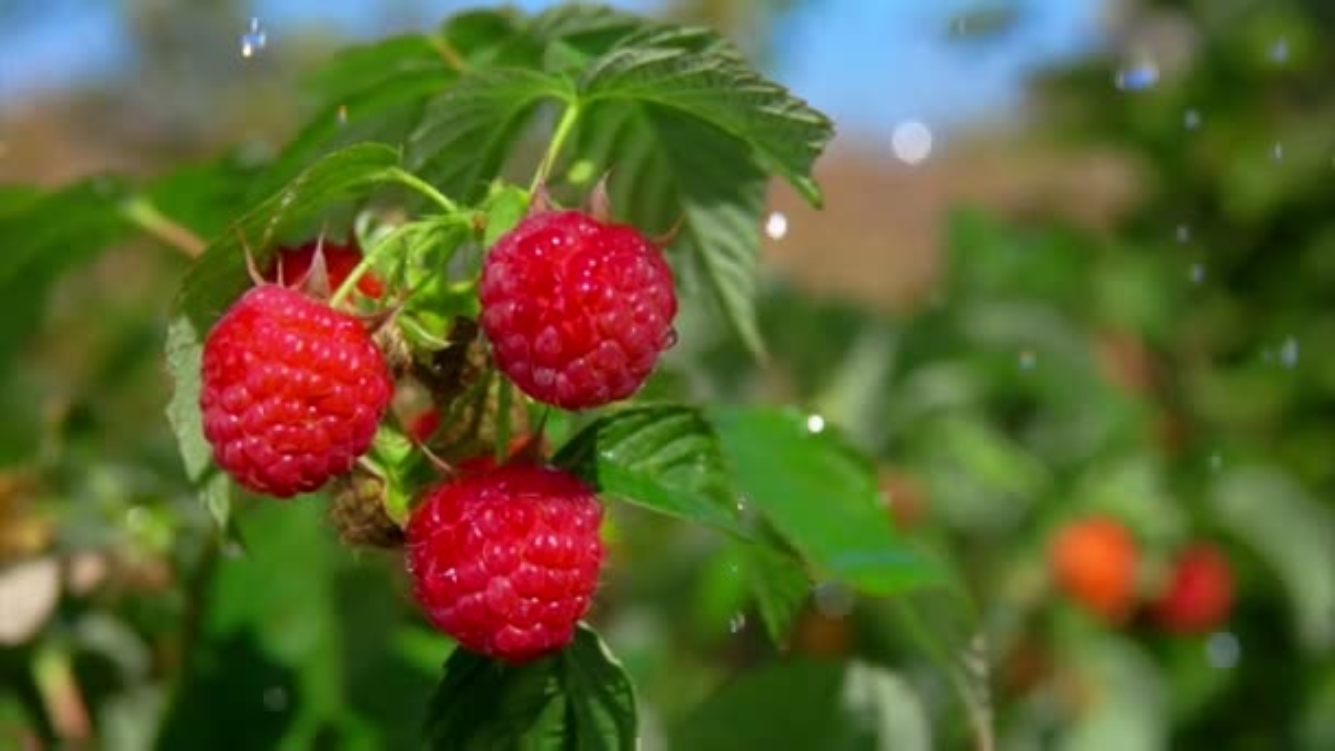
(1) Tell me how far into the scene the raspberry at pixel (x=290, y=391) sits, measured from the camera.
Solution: Around 12.4 inches.
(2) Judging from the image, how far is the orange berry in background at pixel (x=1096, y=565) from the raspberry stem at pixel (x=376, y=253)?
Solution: Around 16.6 inches.
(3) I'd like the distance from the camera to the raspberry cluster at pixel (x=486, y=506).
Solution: Around 12.6 inches.
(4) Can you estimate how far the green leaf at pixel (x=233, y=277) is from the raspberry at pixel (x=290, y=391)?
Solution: Around 1.1 inches.
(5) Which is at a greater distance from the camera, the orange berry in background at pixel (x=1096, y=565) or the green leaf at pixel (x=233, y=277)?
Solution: The orange berry in background.
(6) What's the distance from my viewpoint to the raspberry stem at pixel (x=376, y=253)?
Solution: Around 12.7 inches.
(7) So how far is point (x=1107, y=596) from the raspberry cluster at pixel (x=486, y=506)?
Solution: Around 16.8 inches.
